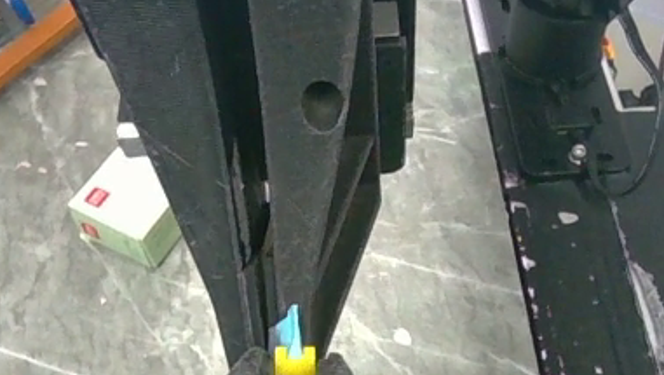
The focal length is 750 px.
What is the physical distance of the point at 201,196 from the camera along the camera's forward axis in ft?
0.489

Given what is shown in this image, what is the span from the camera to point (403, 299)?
0.437 metres

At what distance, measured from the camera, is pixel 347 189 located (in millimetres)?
166

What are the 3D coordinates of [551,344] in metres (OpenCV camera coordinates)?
(0.123, 0.088, 0.413)

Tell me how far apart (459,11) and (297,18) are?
470 mm

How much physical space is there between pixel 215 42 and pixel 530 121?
0.387 metres

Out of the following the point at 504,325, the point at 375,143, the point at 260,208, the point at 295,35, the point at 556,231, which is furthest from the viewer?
the point at 556,231

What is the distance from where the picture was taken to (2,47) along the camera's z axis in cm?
56.7

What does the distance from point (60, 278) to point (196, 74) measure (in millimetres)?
360

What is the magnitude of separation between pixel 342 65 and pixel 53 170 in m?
0.422

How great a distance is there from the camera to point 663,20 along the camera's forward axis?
1.826 ft

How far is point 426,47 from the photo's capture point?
55.9 cm

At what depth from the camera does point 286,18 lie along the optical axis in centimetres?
13.3

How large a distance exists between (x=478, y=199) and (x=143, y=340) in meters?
0.222

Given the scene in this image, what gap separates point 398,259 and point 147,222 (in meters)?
0.150

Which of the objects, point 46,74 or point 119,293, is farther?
point 46,74

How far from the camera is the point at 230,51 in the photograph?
5.70 inches

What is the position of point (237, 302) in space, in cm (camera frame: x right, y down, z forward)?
(-1.9, 2.4, 15.3)

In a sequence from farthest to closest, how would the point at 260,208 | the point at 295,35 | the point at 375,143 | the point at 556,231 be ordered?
the point at 556,231 → the point at 375,143 → the point at 260,208 → the point at 295,35

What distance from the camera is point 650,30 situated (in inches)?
21.71

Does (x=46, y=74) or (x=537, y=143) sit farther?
(x=46, y=74)

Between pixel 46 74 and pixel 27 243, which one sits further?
pixel 46 74

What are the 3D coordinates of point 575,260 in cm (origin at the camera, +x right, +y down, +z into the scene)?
(14.4, 4.4, 44.3)
